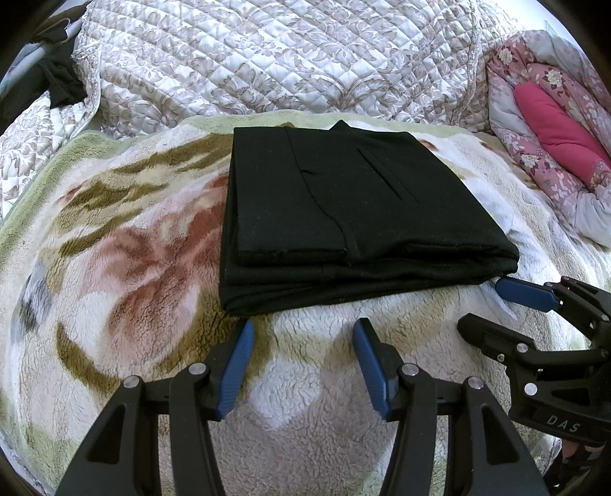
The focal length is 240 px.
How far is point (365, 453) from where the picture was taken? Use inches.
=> 3.1 in from the camera.
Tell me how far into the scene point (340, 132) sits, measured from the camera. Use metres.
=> I'd estimate 0.210 m.
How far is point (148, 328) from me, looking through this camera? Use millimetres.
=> It's roughly 120 mm from the lens.
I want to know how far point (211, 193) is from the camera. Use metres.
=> 0.190 m or so.
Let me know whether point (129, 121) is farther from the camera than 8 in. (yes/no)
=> yes
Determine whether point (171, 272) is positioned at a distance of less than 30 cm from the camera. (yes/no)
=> yes
